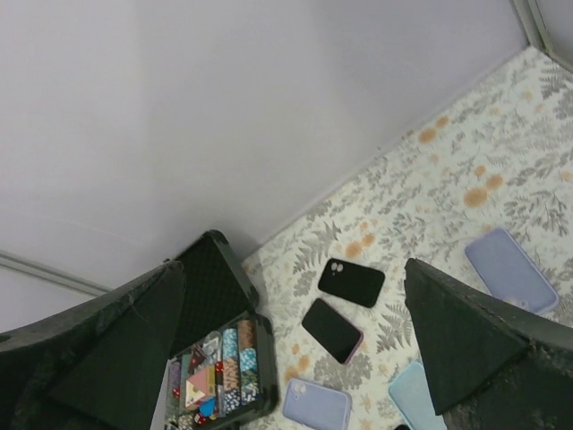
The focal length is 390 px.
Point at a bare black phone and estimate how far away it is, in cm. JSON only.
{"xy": [351, 281], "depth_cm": 78.5}
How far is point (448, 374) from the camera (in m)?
0.106
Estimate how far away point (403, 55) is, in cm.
74.5
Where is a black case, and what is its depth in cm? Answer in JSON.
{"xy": [219, 288], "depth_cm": 93.1}
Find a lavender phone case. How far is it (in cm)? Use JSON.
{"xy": [316, 405], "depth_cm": 71.1}
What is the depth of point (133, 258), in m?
1.032
